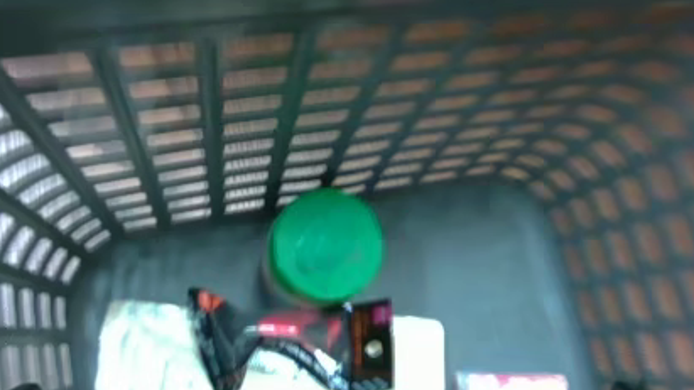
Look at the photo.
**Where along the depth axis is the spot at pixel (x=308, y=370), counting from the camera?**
Approximately 351 millimeters.

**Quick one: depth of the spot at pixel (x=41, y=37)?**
Approximately 167 millimeters.

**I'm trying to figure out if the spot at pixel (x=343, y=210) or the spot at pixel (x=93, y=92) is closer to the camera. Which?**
The spot at pixel (x=93, y=92).

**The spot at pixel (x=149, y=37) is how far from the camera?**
Approximately 182 millimeters.

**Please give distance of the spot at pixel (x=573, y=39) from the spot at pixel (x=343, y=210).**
Approximately 148 millimeters.

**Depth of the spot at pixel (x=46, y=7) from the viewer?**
Approximately 156 millimeters.

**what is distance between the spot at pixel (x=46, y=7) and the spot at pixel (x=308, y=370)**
Approximately 265 millimeters.

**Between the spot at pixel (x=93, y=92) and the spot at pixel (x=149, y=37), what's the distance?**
Approximately 38 millimeters.

